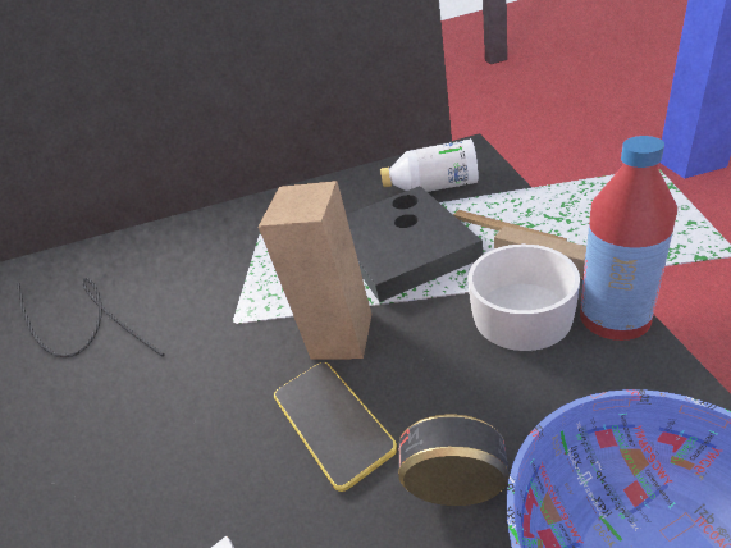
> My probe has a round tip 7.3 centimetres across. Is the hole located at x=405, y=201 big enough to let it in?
no
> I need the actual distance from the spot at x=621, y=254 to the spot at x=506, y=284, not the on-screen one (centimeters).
~16.3 centimetres
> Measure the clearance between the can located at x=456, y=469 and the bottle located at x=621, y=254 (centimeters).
~18.4 centimetres
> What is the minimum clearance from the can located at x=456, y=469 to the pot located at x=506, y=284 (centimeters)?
~12.9 centimetres
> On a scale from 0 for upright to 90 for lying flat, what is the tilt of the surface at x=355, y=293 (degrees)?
~0°
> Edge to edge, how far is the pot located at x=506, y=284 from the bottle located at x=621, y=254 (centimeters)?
~0.5 centimetres
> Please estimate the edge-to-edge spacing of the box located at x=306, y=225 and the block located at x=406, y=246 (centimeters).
~1.9 centimetres
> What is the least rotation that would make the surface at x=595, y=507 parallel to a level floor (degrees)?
~33°
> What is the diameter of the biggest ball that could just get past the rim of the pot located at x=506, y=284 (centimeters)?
~10.2 centimetres
